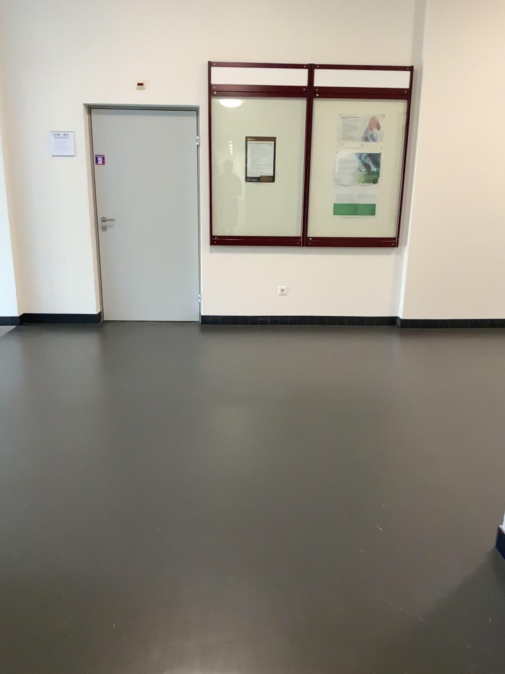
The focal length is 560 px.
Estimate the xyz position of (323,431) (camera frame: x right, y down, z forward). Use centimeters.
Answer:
(41, 57, 329)

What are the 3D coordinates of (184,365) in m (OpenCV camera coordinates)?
(-0.54, 0.24, 4.36)

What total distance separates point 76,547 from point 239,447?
108 centimetres

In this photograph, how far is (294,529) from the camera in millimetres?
2359

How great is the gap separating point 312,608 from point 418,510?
2.63 ft

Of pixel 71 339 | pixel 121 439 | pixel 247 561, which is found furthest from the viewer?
pixel 71 339

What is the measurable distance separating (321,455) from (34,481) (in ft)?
4.73

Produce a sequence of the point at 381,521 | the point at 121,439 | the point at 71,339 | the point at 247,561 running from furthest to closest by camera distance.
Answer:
1. the point at 71,339
2. the point at 121,439
3. the point at 381,521
4. the point at 247,561

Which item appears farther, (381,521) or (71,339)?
(71,339)

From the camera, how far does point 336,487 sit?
2693mm

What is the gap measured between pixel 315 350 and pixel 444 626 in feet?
10.2

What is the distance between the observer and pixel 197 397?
377 centimetres

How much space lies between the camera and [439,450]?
307 cm

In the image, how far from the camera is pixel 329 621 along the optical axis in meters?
1.87

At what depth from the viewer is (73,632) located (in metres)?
1.81

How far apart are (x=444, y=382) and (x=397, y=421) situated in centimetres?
87

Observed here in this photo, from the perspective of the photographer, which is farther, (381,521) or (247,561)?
(381,521)

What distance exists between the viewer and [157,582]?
204 centimetres

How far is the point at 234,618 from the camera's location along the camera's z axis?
73.8 inches

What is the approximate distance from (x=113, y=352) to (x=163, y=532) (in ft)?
8.27

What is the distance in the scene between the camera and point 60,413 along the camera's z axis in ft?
11.3

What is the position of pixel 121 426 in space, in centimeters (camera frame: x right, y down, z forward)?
(-78, 54, 329)

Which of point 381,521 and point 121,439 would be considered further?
point 121,439
